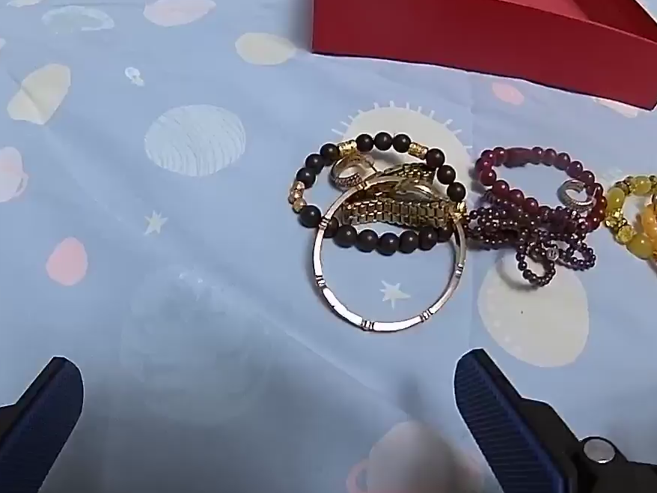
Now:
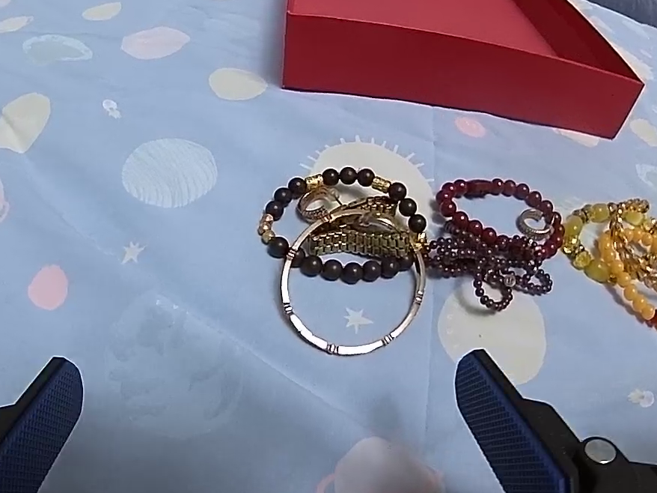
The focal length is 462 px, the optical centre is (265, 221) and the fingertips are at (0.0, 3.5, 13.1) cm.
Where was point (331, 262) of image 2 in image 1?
[366, 232]
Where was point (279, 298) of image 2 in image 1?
[311, 271]
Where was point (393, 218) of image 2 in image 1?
[432, 186]
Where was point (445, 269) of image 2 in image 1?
[486, 240]
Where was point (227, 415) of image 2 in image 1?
[254, 397]
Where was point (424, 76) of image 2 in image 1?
[459, 40]
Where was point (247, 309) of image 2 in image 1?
[277, 283]
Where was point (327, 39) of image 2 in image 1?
[357, 1]
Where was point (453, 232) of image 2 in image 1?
[494, 202]
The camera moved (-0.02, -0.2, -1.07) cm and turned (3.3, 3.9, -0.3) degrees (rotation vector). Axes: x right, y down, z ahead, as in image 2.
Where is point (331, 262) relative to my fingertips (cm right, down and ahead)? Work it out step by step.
In image 1: (366, 232)
Lens distortion: small
Corrected for the turn = (366, 232) rotated by (-3.3, -3.9, 0.3) degrees = (334, 259)
Shift in x = 334 - 331 = 3 px, too small to triangulate
Estimated depth ≈ 18.1 cm
Right of the camera = (x - centre x) * depth / focal length = (331 - 265) * 18.1 / 462 = 2.6 cm
Down from the camera = (y - centre y) * depth / focal length = (262 - 221) * 18.1 / 462 = 1.6 cm
Offset = (right, down, depth) - fingertips = (2.6, 1.6, 18.1) - (0.0, 3.5, 13.1) = (2.6, -1.9, 5.0) cm
Is that point where the fingertips would close? no
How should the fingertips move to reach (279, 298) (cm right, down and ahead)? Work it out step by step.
In image 1: (311, 271)
Lens distortion: small
Corrected for the turn = (311, 271) rotated by (-3.3, -3.9, 0.3) degrees = (279, 298)
Shift in x = 279 - 279 = 0 px, too small to triangulate
Estimated depth ≈ 17.5 cm
Right of the camera = (x - centre x) * depth / focal length = (279 - 265) * 17.5 / 462 = 0.5 cm
Down from the camera = (y - centre y) * depth / focal length = (298 - 221) * 17.5 / 462 = 2.9 cm
Offset = (right, down, depth) - fingertips = (0.5, 2.9, 17.5) - (0.0, 3.5, 13.1) = (0.5, -0.6, 4.4) cm
Is that point where the fingertips would close? no
